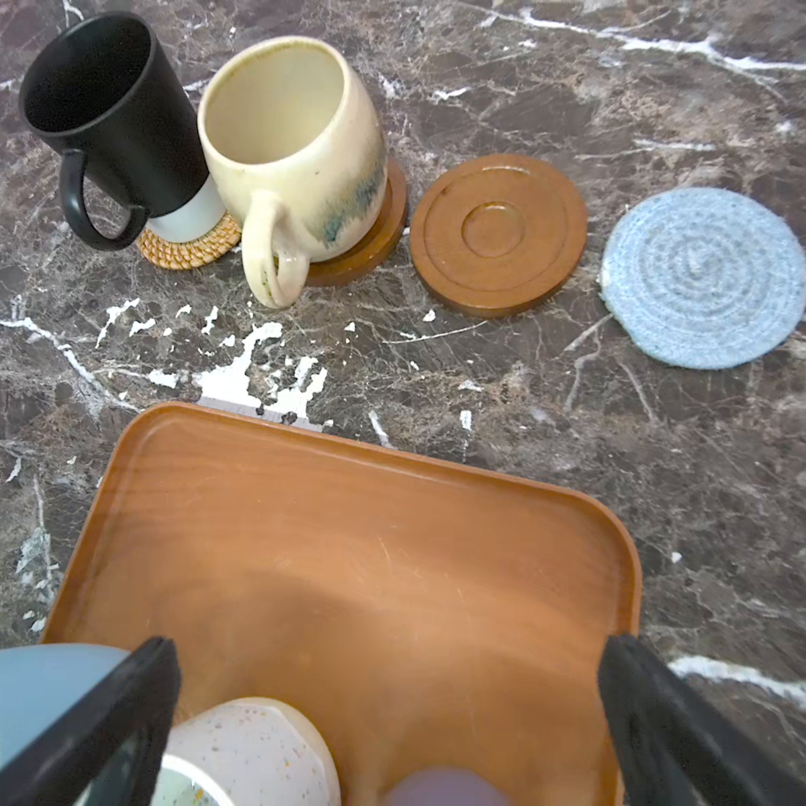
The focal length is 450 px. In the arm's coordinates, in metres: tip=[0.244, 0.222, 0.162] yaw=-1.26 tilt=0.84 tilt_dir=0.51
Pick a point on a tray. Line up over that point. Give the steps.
Tray: at (409, 594)
Where the gripper would land: (442, 611)
Offset right in the picture ≈ -0.017 m
Offset up in the picture ≈ 0.007 m
Picture right, in the arm's axes = (cos(yaw), sin(yaw)) = (cos(-1.26), sin(-1.26)) = (0.306, -0.952)
Picture up, in the arm's axes = (-sin(yaw), cos(yaw)) = (0.952, 0.306)
Move = offset right · picture right + offset up · picture up = -0.017 · (0.306, -0.952) + 0.007 · (0.952, 0.306) = (0.001, 0.018) m
New position = tip + move = (0.244, 0.222) + (0.001, 0.018) = (0.245, 0.240) m
Distance to move = √(0.001² + 0.018²) = 0.018 m
Lined up to begin with (within 0.02 m)? 0.018 < 0.02, so yes
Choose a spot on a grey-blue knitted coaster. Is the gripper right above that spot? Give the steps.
Grey-blue knitted coaster: at (704, 275)
Where the gripper would land: (442, 611)
Offset right in the picture ≈ 0.156 m
Offset up in the picture ≈ 0.165 m
Picture right, in the arm's axes = (cos(yaw), sin(yaw)) = (cos(-1.26), sin(-1.26)) = (0.306, -0.952)
Picture up, in the arm's axes = (-sin(yaw), cos(yaw)) = (0.952, 0.306)
Move = offset right · picture right + offset up · picture up = 0.156 · (0.306, -0.952) + 0.165 · (0.952, 0.306) = (0.205, -0.098) m
New position = tip + move = (0.244, 0.222) + (0.205, -0.098) = (0.449, 0.124) m
Distance to move = √(0.205² + (-0.098)²) = 0.227 m
Lined up (within 0.02 m)? 0.227 ≥ 0.02, so no
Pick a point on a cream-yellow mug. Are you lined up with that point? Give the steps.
Cream-yellow mug: at (301, 194)
Where the gripper would land: (442, 611)
Offset right in the picture ≈ -0.056 m
Offset up in the picture ≈ 0.189 m
Picture right, in the arm's axes = (cos(yaw), sin(yaw)) = (cos(-1.26), sin(-1.26)) = (0.306, -0.952)
Picture up, in the arm's axes = (-sin(yaw), cos(yaw)) = (0.952, 0.306)
Move = offset right · picture right + offset up · picture up = -0.056 · (0.306, -0.952) + 0.189 · (0.952, 0.306) = (0.163, 0.111) m
New position = tip + move = (0.244, 0.222) + (0.163, 0.111) = (0.407, 0.333) m
Distance to move = √(0.163² + 0.111²) = 0.197 m
Lined up (within 0.02 m)? 0.197 ≥ 0.02, so no
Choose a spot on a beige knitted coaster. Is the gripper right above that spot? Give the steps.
Beige knitted coaster: at (171, 256)
Where the gripper would land: (442, 611)
Offset right in the picture ≈ -0.193 m
Offset up in the picture ≈ 0.230 m
Picture right, in the arm's axes = (cos(yaw), sin(yaw)) = (cos(-1.26), sin(-1.26)) = (0.306, -0.952)
Picture up, in the arm's axes = (-sin(yaw), cos(yaw)) = (0.952, 0.306)
Move = offset right · picture right + offset up · picture up = -0.193 · (0.306, -0.952) + 0.230 · (0.952, 0.306) = (0.160, 0.254) m
New position = tip + move = (0.244, 0.222) + (0.160, 0.254) = (0.404, 0.476) m
Distance to move = √(0.160² + 0.254²) = 0.300 m
Lined up (within 0.02 m)? 0.300 ≥ 0.02, so no
